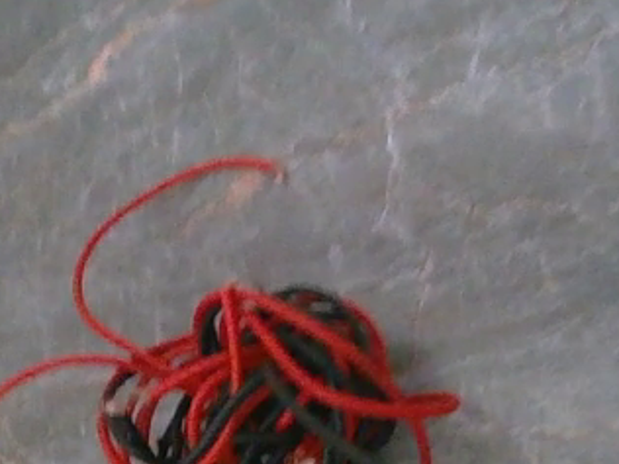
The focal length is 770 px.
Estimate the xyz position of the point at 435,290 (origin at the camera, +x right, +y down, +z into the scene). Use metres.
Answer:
(0.040, 0.019, 0.245)

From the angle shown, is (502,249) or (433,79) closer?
(502,249)

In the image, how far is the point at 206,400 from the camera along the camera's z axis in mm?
207

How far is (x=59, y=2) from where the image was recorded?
0.391 m

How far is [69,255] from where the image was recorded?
329 mm

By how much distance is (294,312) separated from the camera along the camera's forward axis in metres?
0.206

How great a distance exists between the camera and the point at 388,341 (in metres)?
0.246

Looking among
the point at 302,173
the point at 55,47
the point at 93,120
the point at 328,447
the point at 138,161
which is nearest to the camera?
the point at 328,447

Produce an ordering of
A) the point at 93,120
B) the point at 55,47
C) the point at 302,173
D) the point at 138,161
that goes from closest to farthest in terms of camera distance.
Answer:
1. the point at 302,173
2. the point at 138,161
3. the point at 93,120
4. the point at 55,47

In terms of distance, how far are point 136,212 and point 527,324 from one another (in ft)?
0.552

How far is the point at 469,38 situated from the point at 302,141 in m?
0.069

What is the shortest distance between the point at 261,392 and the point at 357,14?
160 millimetres

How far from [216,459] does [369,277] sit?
86 millimetres

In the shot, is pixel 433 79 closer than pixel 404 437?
No

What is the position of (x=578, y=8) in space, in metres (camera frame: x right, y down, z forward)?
(0.088, -0.072, 0.255)

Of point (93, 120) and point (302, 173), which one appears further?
point (93, 120)

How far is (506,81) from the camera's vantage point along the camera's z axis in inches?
10.19

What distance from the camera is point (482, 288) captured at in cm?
23.7

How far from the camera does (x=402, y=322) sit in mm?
246

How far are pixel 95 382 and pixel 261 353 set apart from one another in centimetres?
12.1

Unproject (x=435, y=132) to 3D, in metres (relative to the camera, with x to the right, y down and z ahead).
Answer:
(0.043, -0.034, 0.265)

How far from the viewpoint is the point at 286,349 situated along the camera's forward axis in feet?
0.677

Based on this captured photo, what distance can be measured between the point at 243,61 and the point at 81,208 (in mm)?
95
